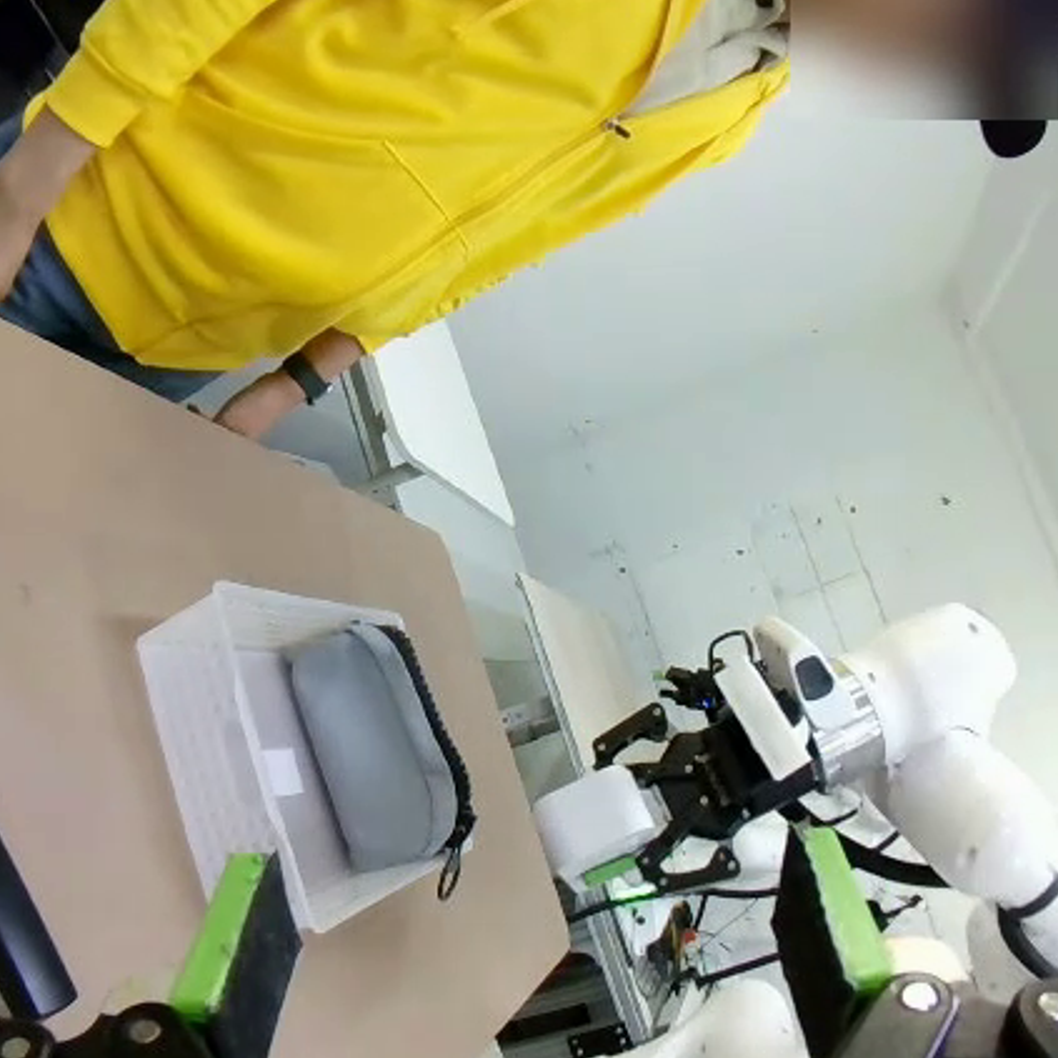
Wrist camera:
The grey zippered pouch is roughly 4.2 inches across.
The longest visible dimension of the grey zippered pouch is 7.4 inches.
